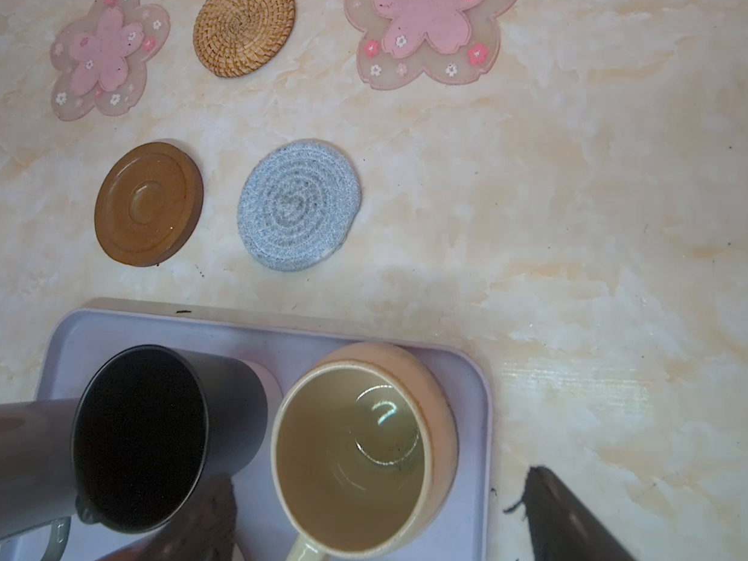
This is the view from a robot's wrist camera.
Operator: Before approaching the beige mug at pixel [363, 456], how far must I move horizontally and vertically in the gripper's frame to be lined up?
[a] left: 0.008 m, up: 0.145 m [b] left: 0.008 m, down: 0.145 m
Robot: [b]
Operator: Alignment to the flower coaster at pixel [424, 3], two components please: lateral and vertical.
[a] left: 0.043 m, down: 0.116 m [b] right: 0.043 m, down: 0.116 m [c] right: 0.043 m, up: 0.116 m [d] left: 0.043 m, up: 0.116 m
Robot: [c]
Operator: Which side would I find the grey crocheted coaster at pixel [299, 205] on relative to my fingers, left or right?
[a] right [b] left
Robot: [b]
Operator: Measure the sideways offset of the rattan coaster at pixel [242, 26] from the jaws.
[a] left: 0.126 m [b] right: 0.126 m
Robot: [a]
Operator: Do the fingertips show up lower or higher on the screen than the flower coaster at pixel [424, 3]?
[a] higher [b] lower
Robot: [b]
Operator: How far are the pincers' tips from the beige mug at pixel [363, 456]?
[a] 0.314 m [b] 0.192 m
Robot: [b]
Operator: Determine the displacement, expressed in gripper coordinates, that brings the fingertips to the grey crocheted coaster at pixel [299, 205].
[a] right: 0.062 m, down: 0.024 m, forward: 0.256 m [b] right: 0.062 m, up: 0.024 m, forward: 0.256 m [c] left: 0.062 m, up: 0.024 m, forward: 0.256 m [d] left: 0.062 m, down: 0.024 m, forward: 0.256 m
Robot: [d]
